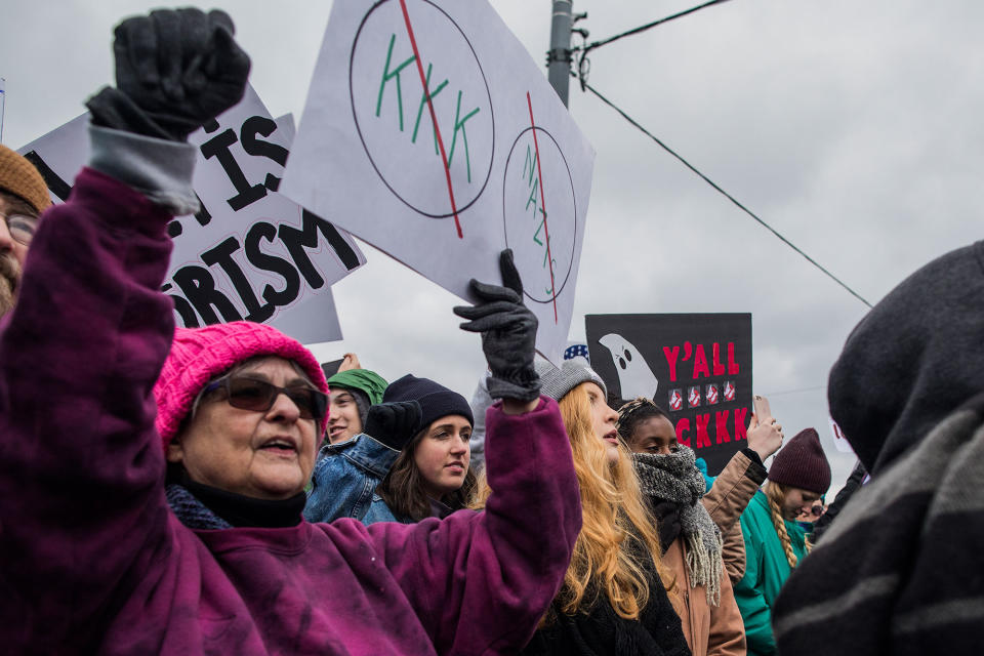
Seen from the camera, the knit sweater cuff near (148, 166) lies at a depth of 97.1 centimeters.
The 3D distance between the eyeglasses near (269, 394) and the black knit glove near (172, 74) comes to 34.4 centimeters.
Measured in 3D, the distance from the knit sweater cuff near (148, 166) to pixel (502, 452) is 45.4 centimeters.
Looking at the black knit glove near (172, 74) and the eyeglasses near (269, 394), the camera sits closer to the black knit glove.
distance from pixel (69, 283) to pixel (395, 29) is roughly 41.4 centimeters
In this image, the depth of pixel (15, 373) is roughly 93.8 centimeters.
